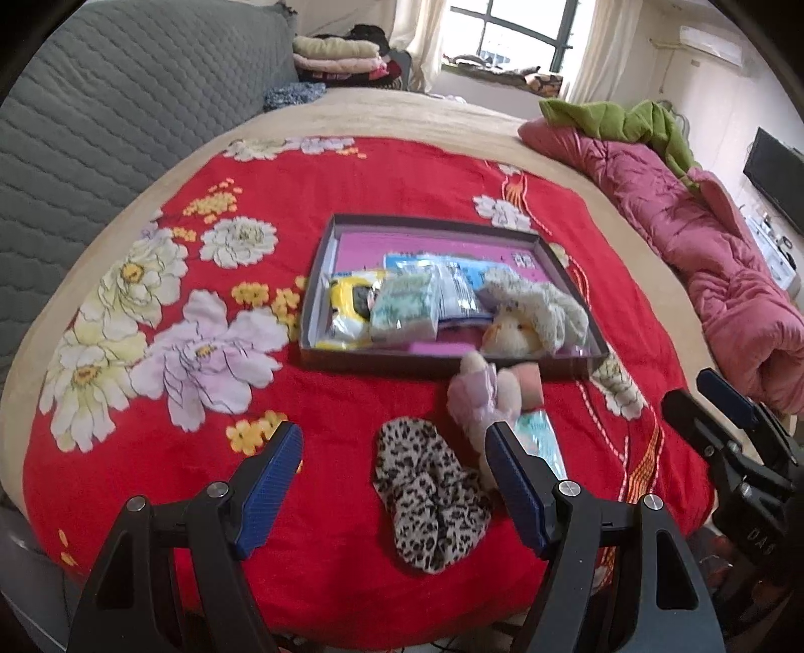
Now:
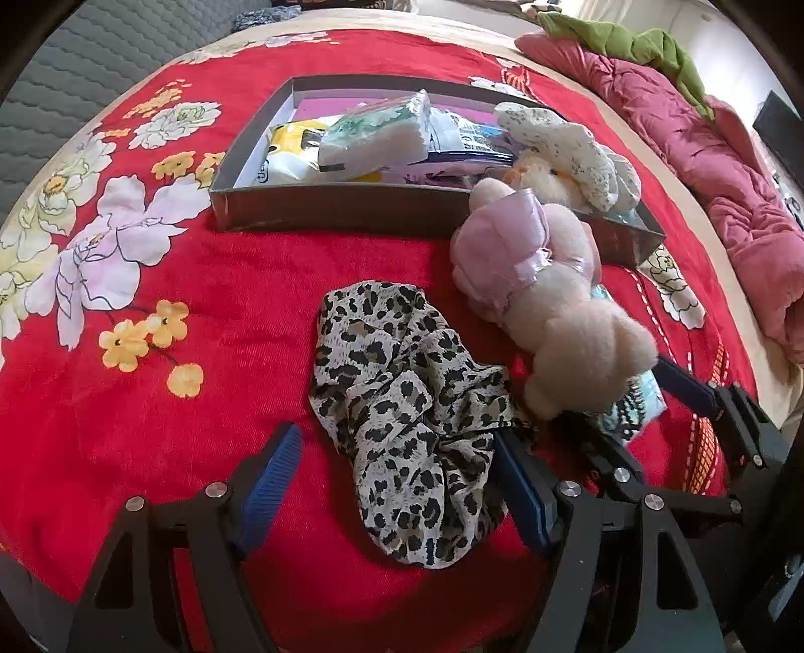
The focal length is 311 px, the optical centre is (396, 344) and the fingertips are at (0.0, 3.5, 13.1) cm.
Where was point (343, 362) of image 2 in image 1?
[391, 466]
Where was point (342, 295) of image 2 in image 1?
[390, 427]
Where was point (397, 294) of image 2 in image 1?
[421, 428]
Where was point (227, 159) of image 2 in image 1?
[304, 314]
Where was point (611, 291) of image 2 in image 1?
[555, 407]
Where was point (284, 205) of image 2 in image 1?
[349, 361]
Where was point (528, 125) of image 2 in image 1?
[505, 293]
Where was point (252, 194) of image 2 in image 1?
[329, 353]
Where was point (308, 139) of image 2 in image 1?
[357, 297]
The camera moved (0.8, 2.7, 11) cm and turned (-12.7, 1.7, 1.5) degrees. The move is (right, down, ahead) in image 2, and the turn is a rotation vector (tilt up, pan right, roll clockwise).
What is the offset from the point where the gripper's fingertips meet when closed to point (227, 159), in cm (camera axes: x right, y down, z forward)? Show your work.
Match in image 1: (304, 314)
Lens distortion: too large to triangulate
Depth: about 13.5 cm
Right of the camera: about -9.7 cm
Down from the camera: about -10.6 cm
From the fingertips = (right, down, depth) - fingertips = (-9.7, -10.6, 13.5) - (0.0, 3.5, 13.1) = (-9.7, -14.1, 0.4) cm
Would the fingertips close on that exact spot? no
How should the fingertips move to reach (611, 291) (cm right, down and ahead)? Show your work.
Match in image 1: (555, 407)
Lens distortion: too large to triangulate
Depth: about 16.5 cm
Right of the camera: about 14.0 cm
Down from the camera: about -3.4 cm
From the fingertips = (right, down, depth) - fingertips = (14.0, -3.4, 16.5) - (0.0, 3.5, 13.1) = (14.0, -6.9, 3.4) cm
Would the fingertips close on that exact spot? no
